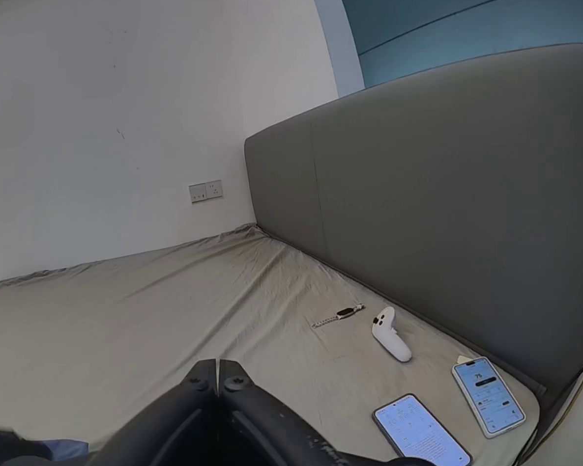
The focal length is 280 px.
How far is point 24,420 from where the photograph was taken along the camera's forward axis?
26.4 centimetres

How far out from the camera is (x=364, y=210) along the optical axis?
68.2 centimetres

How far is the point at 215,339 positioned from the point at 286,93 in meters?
0.909

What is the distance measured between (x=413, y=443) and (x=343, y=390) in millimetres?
156

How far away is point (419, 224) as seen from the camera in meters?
0.539

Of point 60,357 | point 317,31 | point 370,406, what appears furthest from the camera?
point 317,31

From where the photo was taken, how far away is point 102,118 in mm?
1127

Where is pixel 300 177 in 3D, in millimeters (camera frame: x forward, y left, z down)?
(939, -34, -188)

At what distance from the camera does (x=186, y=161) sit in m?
1.370

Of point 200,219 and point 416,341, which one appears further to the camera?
point 200,219

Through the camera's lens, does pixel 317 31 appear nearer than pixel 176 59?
Yes

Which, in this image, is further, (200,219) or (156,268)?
(200,219)

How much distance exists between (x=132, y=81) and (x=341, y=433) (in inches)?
64.25

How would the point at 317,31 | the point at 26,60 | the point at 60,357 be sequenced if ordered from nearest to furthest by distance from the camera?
the point at 60,357 < the point at 317,31 < the point at 26,60

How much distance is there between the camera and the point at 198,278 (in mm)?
931

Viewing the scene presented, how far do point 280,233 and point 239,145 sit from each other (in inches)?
23.60

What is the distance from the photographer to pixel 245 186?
1537 mm

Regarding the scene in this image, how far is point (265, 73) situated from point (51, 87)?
1.137 m

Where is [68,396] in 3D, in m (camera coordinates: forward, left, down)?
(0.359, 0.420, 0.332)

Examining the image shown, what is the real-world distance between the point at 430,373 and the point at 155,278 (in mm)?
947

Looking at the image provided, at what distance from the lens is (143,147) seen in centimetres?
125.3

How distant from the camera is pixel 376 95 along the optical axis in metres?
0.556

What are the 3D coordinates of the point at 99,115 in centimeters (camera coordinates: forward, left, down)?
(111.4, 95.3, -63.5)
